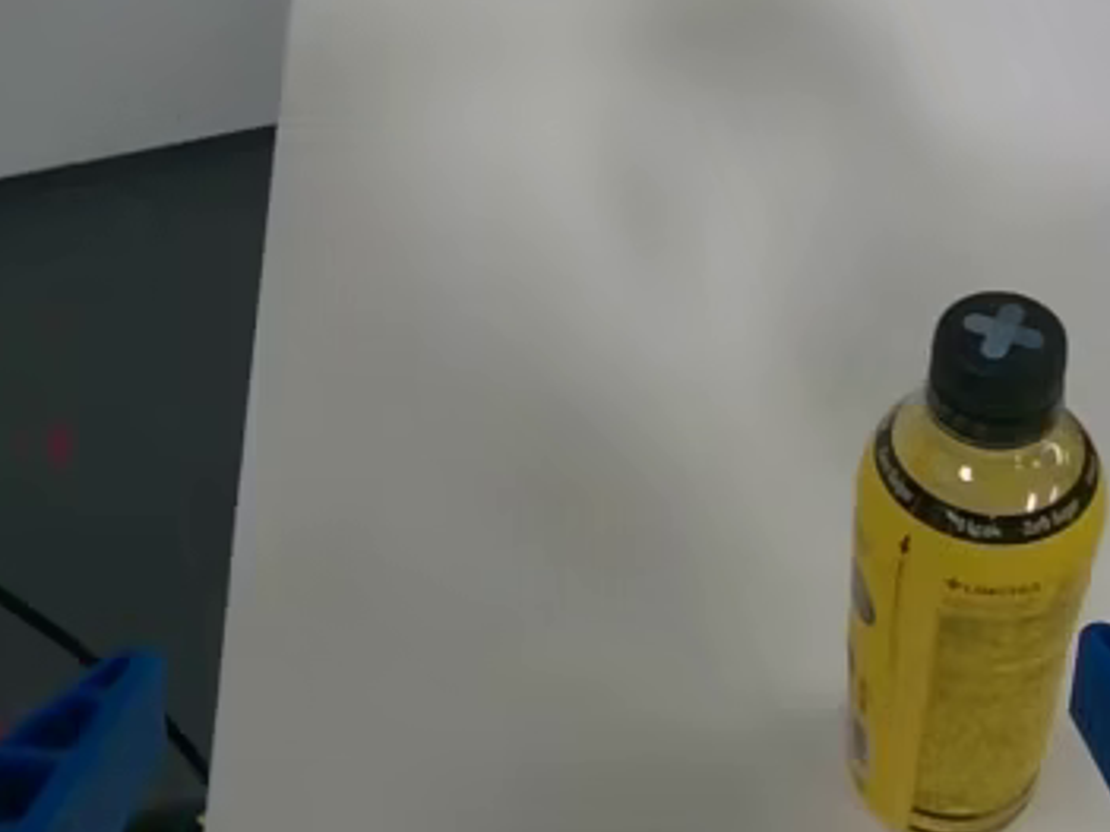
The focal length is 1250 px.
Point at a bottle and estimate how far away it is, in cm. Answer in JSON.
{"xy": [975, 539], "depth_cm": 29.4}
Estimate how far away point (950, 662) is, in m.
0.323
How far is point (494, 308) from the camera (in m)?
0.606
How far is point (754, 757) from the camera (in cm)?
43.0
